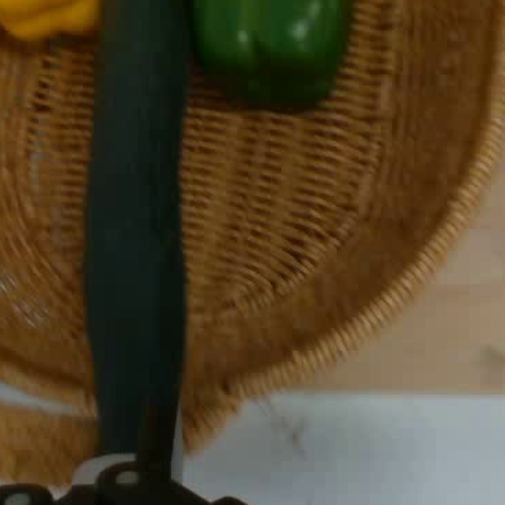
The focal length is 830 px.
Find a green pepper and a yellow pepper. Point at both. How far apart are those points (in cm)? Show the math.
Green pepper: pixel (273, 42), depth ≈ 31.5 cm
Yellow pepper: pixel (35, 13), depth ≈ 36.1 cm
Offset across the image ≈ 10.4 cm
Depth offset = 36.1 - 31.5 = 4.6 cm
Total distance = √(offset across the image² + depth offset²) = √(10.4² + 4.6²) = 11.4 cm
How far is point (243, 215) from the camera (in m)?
0.361
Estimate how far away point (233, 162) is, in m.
0.368
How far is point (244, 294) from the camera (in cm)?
35.4
